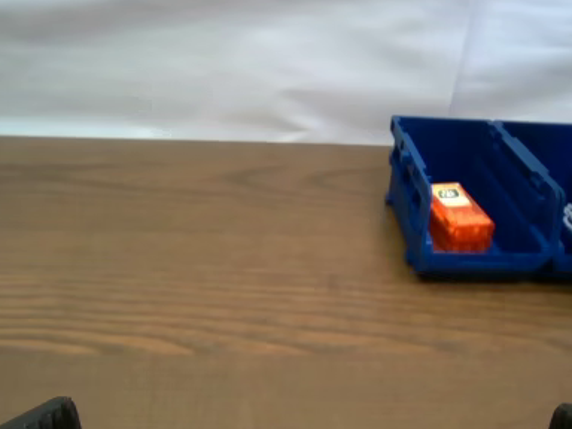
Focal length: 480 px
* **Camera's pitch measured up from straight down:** 59°
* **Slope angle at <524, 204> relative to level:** 88°
